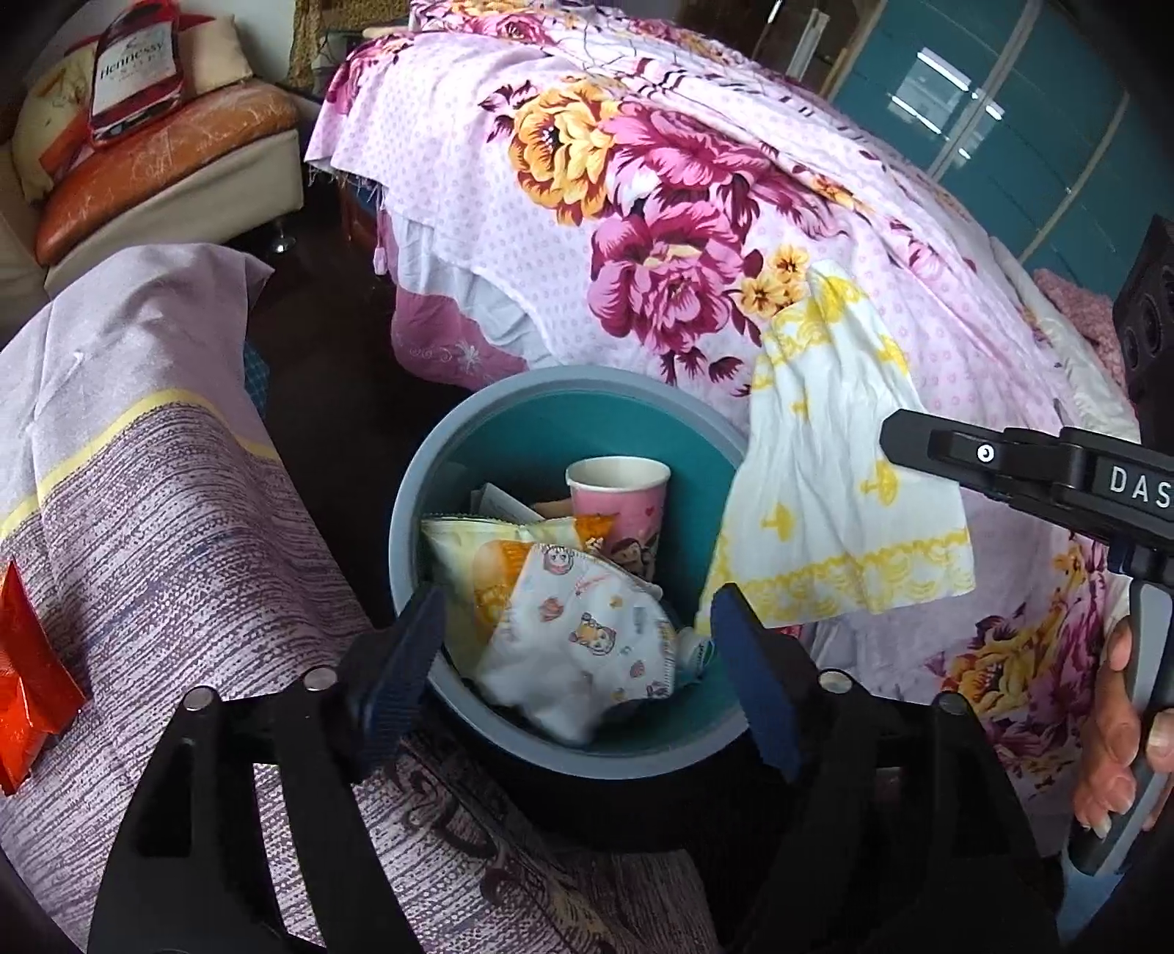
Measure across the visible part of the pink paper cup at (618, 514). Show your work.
Real size ≈ 6.1 cm
Opposite edges: (572, 506), (661, 522)
Size in pixels = √((661 - 572)² + (522 - 506)²) = 90 px
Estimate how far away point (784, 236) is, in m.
0.22
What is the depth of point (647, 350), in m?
0.30
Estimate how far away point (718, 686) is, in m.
0.25
